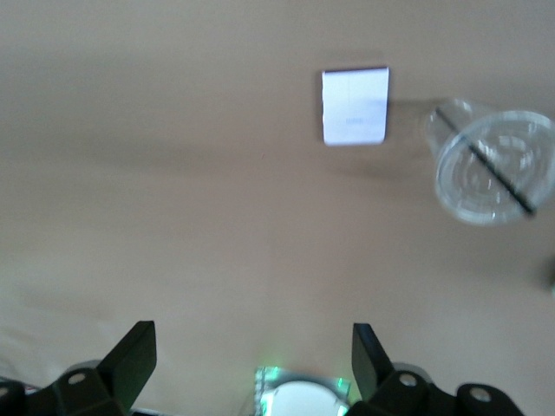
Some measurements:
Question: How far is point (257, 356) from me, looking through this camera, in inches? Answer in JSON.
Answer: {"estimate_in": 26.7}

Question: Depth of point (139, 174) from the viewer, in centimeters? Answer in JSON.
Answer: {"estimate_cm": 50.2}

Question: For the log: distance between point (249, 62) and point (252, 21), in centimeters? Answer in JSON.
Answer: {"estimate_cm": 4.4}

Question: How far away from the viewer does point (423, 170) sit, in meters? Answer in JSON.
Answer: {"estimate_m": 0.434}

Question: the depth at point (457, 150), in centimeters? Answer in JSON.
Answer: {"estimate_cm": 27.8}

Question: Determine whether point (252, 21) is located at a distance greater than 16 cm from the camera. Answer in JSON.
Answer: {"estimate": true}

